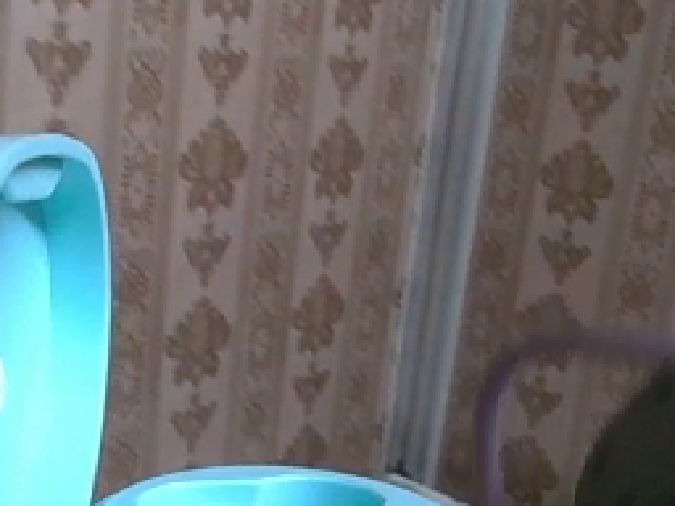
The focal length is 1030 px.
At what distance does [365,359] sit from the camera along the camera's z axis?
0.96m

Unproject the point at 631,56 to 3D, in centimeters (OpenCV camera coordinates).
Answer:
(23.7, -15.8, 86.3)

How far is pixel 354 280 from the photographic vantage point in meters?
0.92

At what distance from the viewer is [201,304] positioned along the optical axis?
77.2cm

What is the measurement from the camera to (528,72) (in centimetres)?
92.1

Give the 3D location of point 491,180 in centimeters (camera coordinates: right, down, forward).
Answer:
(13.8, -6.4, 95.3)

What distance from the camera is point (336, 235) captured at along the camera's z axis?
880 mm

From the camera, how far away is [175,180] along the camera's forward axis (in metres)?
0.72

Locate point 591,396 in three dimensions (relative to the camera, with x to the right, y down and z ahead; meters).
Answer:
(0.221, 0.127, 0.911)

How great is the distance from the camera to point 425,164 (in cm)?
96.0

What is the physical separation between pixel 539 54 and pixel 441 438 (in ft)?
1.23

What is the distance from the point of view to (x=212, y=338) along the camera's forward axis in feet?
2.59

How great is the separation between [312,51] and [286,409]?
301 mm

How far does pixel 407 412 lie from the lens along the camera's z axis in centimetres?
100.8
